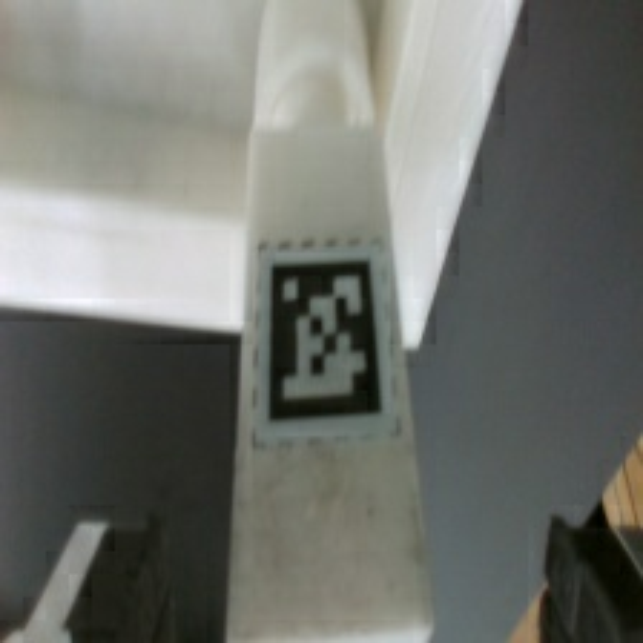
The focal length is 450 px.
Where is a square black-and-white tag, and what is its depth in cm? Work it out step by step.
Position in the image: (325, 325)
Edges: (259, 346), (388, 341)
Span in the image = √((388 - 259)² + (346 - 341)²) = 129 px
Physical span ≈ 2.5 cm
Depth = focal length × physical span / span in the image = 450 × 2.5 / 129 = 8.7 cm
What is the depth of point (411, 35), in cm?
11.6
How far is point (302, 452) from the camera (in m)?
0.080
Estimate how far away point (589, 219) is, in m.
0.190
